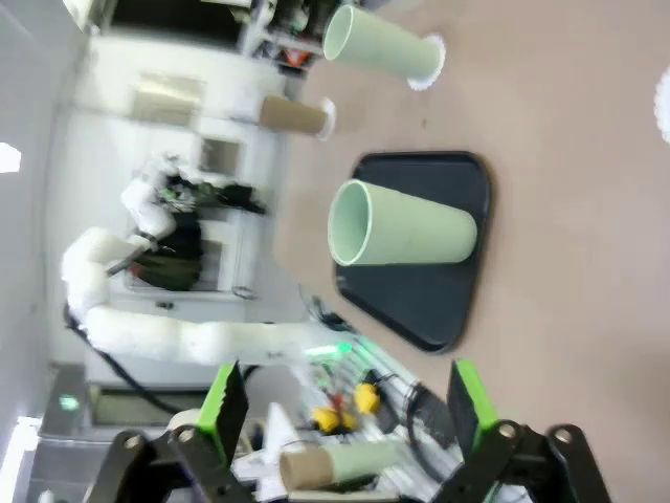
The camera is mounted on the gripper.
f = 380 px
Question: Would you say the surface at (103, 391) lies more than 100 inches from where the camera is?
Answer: yes

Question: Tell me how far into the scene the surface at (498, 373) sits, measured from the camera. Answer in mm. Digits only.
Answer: 387

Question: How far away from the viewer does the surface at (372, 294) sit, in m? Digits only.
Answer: 0.620

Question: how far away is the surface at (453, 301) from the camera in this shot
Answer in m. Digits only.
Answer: 0.457

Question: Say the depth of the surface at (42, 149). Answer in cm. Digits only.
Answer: 295.5

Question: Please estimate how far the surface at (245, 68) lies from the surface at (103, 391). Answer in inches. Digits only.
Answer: 179.0

